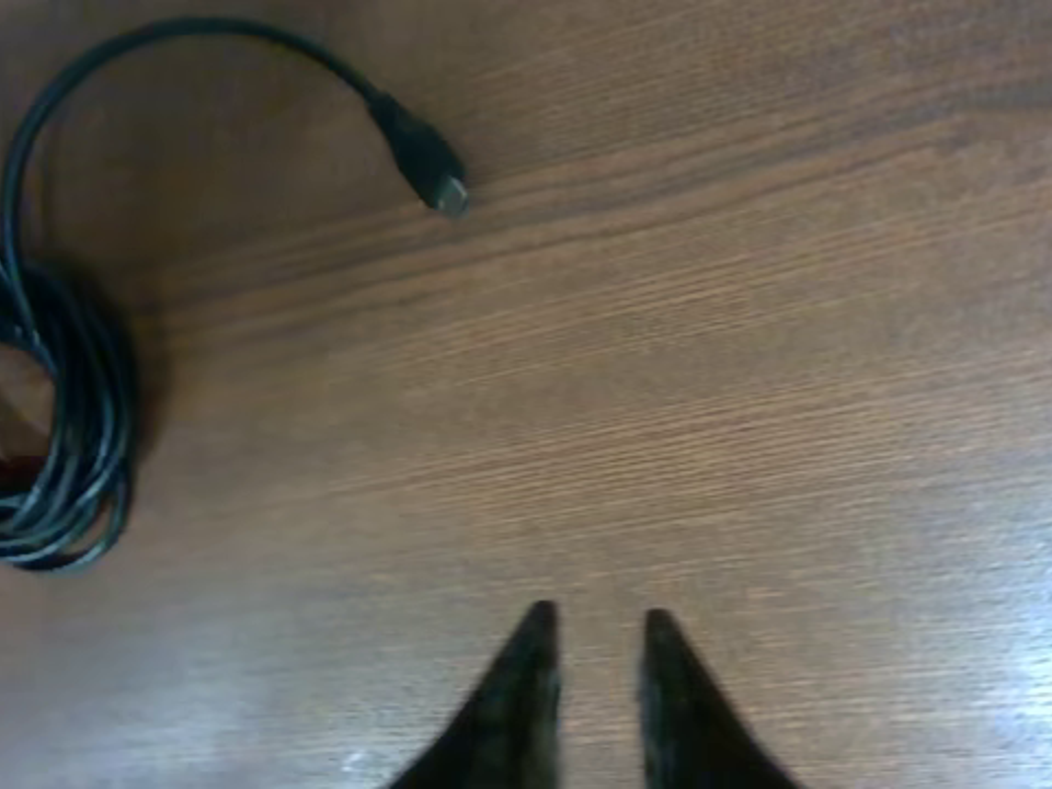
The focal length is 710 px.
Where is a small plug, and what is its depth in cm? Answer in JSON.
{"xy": [426, 161], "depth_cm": 25.4}
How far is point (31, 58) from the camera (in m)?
0.309
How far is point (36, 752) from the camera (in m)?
0.330
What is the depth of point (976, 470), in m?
0.229
